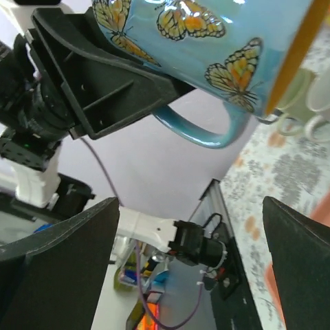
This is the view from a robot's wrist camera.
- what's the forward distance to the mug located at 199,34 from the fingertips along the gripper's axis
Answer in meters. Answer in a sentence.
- Projected onto the approach axis, the distance from the fingertips to the mug located at 199,34 comes to 0.048 m.
